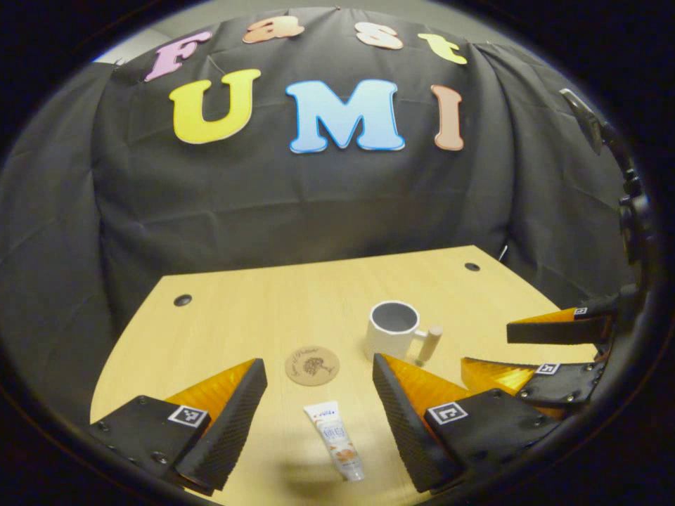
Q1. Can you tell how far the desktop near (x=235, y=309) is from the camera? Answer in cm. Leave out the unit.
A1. 45.8

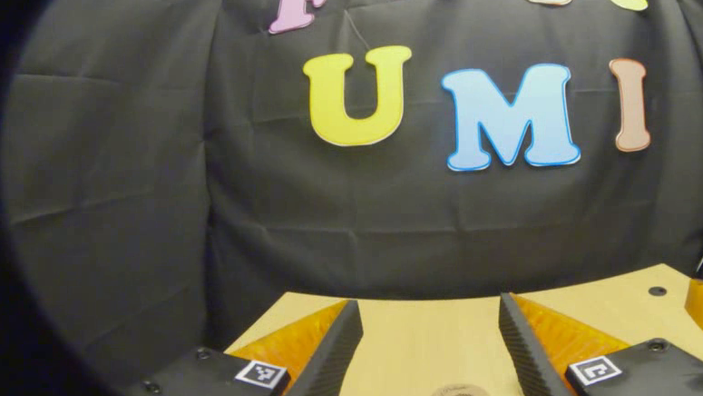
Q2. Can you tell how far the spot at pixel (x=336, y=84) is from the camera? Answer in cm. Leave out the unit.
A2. 79.5

